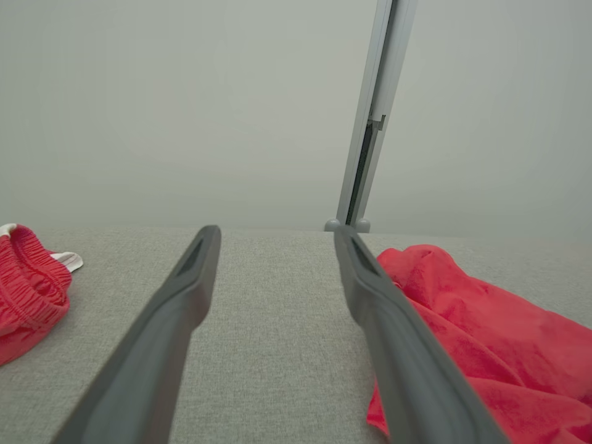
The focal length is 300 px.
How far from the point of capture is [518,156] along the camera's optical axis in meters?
0.754

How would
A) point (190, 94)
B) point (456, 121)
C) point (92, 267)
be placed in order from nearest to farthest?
point (92, 267), point (190, 94), point (456, 121)

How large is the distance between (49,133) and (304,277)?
1.985 ft

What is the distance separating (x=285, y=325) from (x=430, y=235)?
68.6cm

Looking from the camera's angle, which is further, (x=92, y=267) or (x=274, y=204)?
(x=274, y=204)

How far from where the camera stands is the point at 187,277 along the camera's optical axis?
0.079 metres

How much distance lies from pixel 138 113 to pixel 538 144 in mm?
929

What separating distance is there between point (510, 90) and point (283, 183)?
0.557 metres

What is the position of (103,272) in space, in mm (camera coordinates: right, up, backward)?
(-202, -53, -308)

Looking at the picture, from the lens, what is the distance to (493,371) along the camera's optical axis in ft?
0.652

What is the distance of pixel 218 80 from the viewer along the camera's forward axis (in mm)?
581

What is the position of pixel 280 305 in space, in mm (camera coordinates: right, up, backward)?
(-14, -79, -288)

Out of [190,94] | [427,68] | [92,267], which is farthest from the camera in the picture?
[427,68]

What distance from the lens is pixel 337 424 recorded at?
19.7 cm

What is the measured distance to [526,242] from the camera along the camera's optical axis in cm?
50.8

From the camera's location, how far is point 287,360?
0.235m

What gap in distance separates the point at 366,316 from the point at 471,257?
1.346 ft

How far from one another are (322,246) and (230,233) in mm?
129

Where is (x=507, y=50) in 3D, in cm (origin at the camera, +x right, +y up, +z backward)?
(45.4, 37.0, -63.5)

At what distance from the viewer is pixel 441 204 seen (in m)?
0.795

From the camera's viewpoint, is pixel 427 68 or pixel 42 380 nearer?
pixel 42 380

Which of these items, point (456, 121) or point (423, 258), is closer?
point (423, 258)

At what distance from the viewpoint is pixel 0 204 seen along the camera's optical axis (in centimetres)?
61.4
